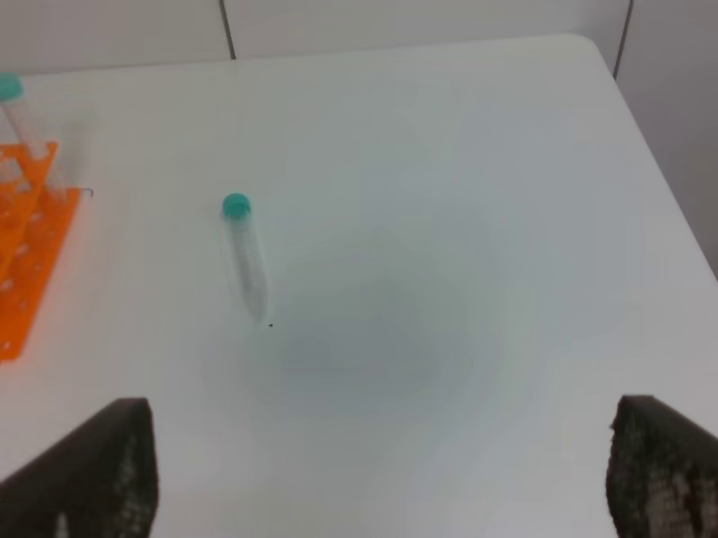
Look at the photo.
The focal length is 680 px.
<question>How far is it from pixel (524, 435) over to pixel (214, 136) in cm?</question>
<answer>38.7 centimetres</answer>
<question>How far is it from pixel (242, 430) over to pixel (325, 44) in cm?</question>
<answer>45.6 centimetres</answer>
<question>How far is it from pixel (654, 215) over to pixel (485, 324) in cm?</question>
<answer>18.1 centimetres</answer>
